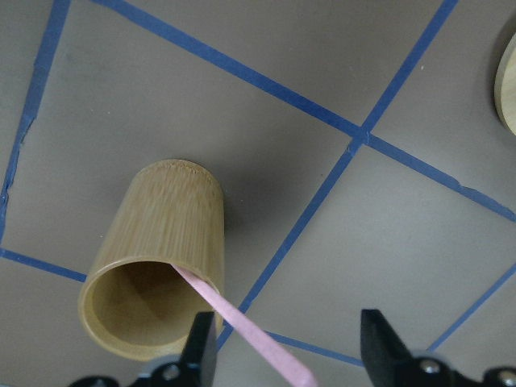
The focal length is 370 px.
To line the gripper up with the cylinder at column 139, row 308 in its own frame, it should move 0.10 m left and 0.03 m down.
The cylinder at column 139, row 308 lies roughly 0.14 m from the fingertips.
